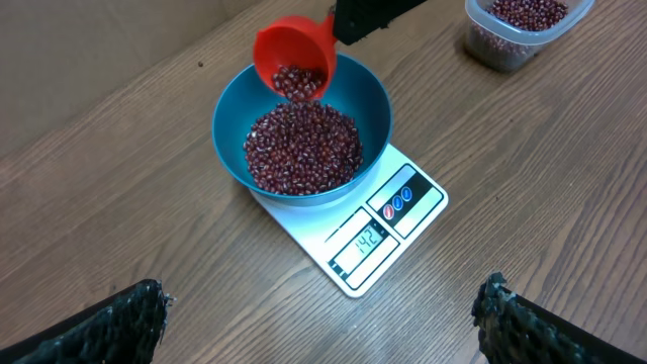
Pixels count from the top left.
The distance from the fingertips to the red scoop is 201 mm.
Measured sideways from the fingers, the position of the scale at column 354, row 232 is 30 mm to the right.
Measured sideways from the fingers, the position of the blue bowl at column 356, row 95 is 34 mm to the right.
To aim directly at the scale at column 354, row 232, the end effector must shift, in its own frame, down.
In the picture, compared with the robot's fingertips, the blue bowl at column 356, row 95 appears higher.
